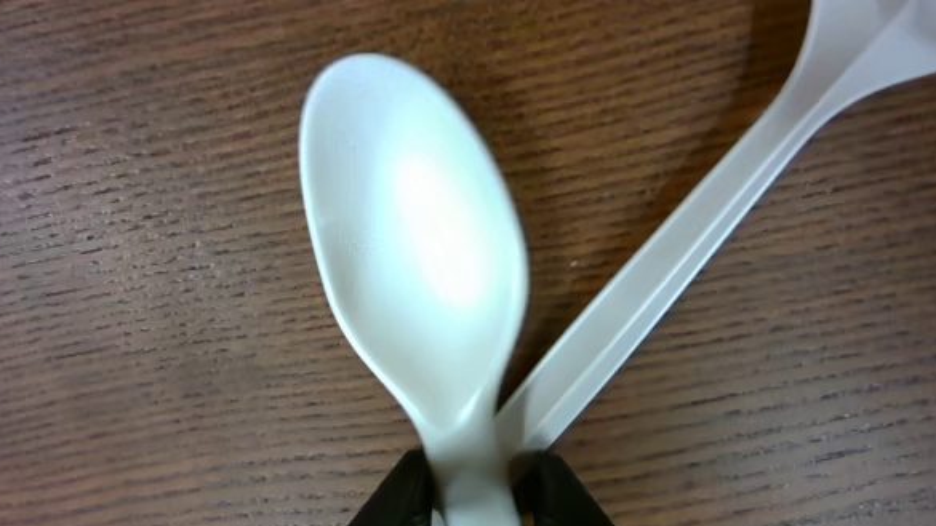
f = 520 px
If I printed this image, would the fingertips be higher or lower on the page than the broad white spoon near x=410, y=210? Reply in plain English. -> The fingertips are lower in the image.
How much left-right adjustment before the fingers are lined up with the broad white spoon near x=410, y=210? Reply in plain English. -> Relative to the jaws, the side-to-side position of the broad white spoon near x=410, y=210 is 1.1 cm to the left.
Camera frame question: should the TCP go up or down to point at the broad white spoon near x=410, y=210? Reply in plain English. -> In the wrist camera image, pointing straight at the broad white spoon near x=410, y=210 requires the gripper to move up.
